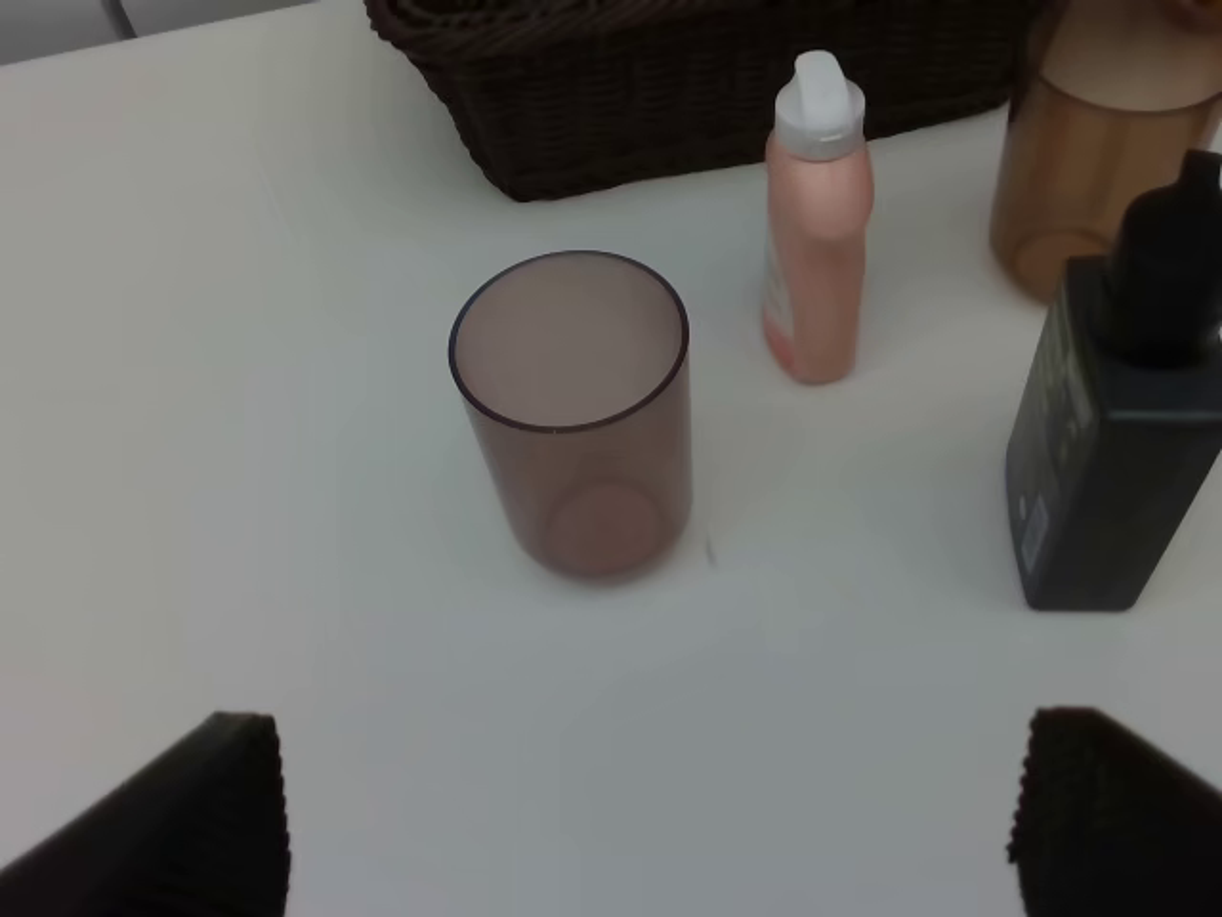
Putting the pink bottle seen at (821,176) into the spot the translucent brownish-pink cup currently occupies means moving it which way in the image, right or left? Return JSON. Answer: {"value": "left"}
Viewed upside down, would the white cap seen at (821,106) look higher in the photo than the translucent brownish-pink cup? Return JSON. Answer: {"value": "no"}
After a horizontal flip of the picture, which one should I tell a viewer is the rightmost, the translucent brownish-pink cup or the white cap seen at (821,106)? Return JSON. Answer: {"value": "the translucent brownish-pink cup"}
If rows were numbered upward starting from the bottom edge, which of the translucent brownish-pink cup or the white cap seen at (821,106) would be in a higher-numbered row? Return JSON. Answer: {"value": "the white cap"}
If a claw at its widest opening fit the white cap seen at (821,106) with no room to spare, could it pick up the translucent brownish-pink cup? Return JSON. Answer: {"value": "no"}
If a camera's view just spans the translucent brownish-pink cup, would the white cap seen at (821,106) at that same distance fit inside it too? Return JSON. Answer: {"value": "yes"}
